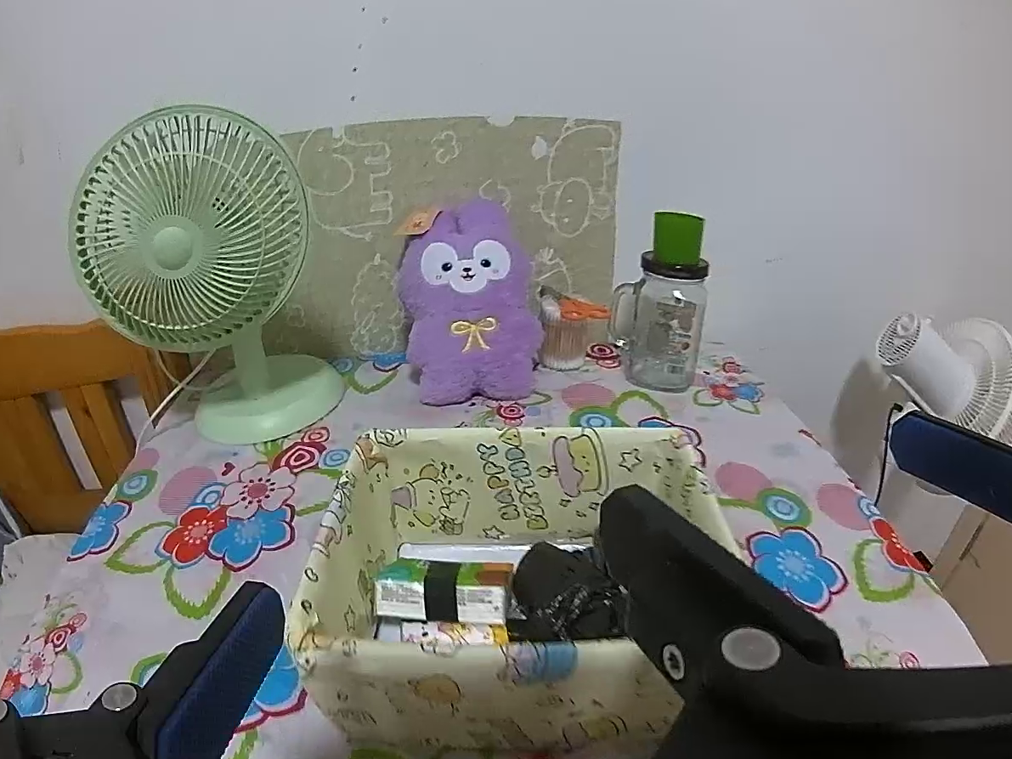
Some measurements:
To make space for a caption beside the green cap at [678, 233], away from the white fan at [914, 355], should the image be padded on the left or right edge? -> left
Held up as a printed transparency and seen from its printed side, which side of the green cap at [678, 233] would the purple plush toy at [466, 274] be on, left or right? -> left
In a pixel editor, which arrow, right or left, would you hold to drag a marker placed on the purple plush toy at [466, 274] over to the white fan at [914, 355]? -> right
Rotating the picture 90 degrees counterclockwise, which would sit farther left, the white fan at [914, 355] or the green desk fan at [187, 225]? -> the green desk fan
